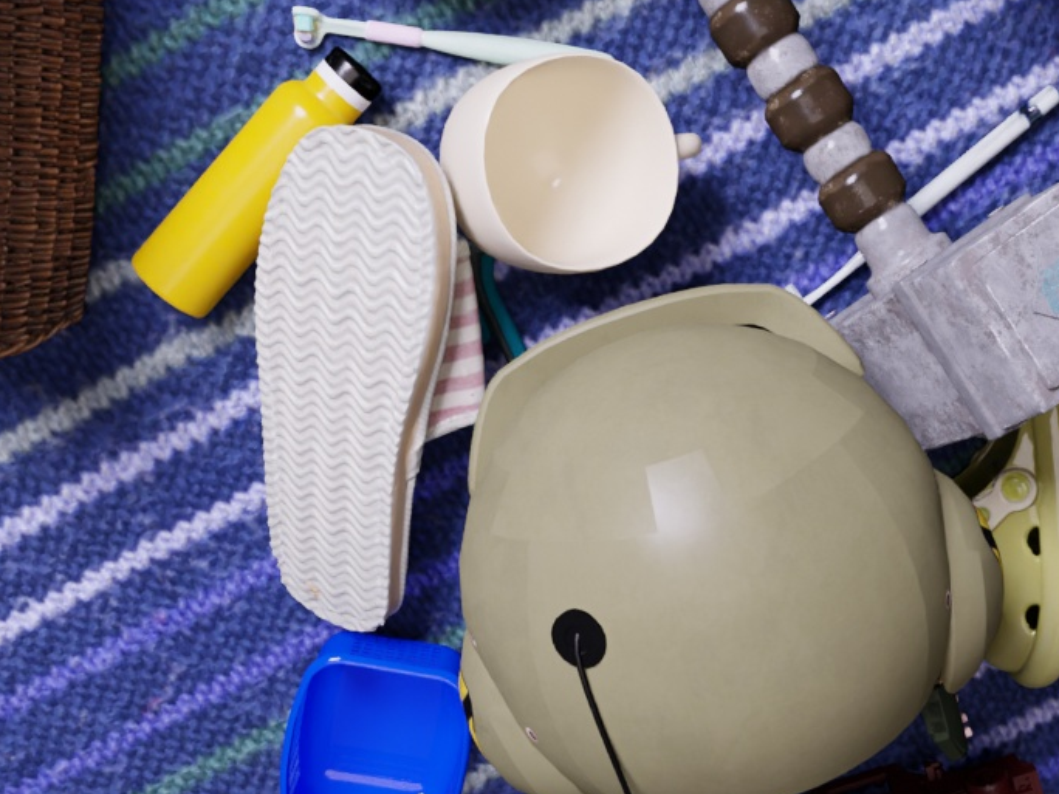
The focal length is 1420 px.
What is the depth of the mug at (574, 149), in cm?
67.2
